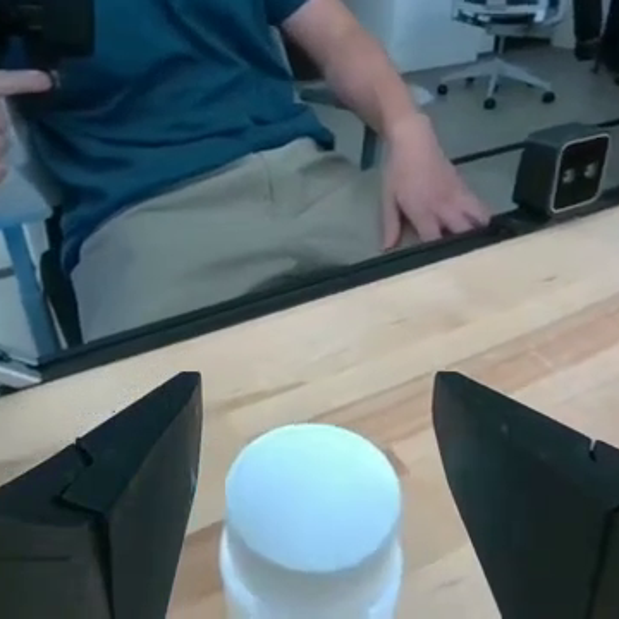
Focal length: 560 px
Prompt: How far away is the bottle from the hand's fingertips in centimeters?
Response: Roughly 2.6cm.

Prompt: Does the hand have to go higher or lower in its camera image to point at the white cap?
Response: Should be down.

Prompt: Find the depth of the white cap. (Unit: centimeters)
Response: Depth: 11.3cm.

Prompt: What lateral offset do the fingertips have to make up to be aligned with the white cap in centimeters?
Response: 0.3cm to the left, more or less.

